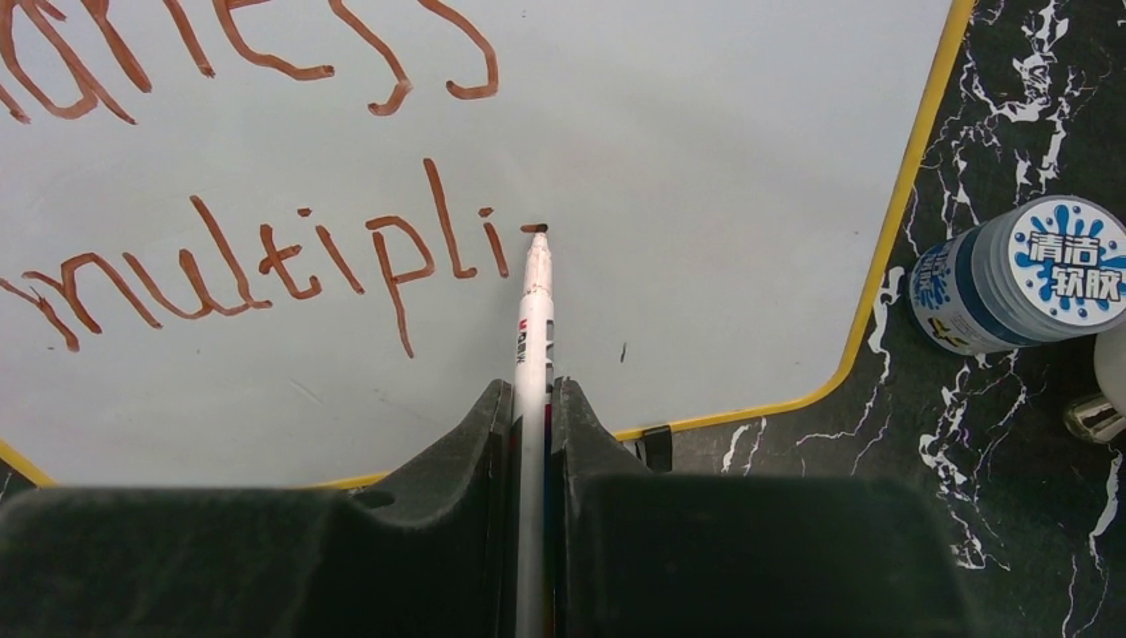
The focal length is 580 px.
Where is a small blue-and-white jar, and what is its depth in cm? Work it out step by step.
Position in the image: (1009, 273)
Edge pixels: (1007, 213), (1033, 345)
Size in the image = √((1033 − 1007)² + (345 − 213)²) = 135 px
Actual size ≈ 6.1 cm
Distance = focal length × actual size ÷ size in the image = 580 × 6.1 ÷ 135 = 26.2 cm
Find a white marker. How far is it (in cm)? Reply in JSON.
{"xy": [535, 319], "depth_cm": 15.8}
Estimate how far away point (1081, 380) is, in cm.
31.1
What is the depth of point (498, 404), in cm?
12.2
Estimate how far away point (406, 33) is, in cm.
14.4
